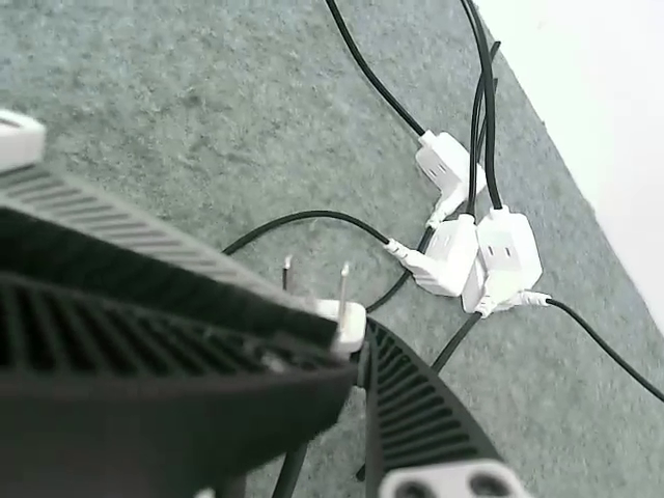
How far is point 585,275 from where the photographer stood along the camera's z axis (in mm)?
407

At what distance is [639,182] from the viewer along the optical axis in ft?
1.327

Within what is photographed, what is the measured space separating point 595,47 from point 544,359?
0.258 m

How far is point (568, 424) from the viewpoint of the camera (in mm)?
350

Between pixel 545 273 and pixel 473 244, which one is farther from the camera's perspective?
pixel 545 273

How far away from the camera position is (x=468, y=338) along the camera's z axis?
1.082ft

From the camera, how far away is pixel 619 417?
0.378 meters

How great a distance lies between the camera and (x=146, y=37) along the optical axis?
28.0cm

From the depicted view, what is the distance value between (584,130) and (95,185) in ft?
1.300

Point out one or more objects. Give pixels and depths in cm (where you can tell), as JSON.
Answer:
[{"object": "white two-prong plug", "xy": [342, 316]}, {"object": "outlet block", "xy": [507, 254], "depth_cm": 30.1}, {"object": "grey counter", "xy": [157, 93], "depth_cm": 27.4}]

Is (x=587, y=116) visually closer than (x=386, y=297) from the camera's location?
No

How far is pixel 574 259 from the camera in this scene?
0.406 metres

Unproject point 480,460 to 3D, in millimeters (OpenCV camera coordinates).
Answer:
(25, 35, 77)

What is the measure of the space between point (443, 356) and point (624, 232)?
246 millimetres

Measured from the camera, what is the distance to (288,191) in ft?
0.973

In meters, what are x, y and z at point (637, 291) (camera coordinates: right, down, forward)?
(0.287, 0.044, 0.436)

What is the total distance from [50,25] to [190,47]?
75 millimetres

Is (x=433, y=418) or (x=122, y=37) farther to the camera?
(x=122, y=37)
